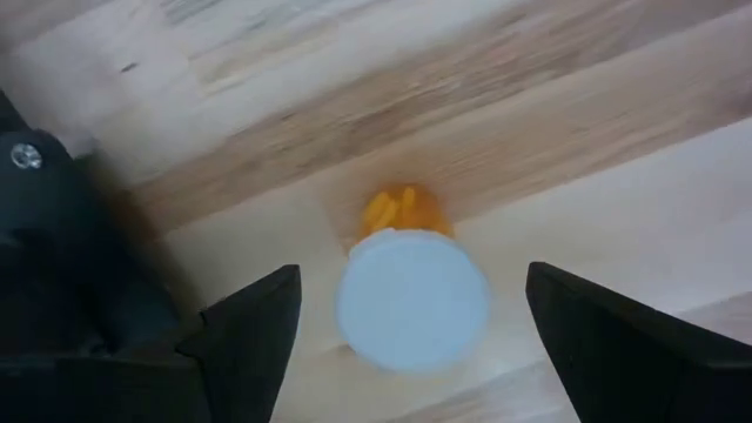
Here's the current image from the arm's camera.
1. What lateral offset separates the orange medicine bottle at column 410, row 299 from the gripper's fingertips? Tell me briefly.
2 mm to the left, more or less.
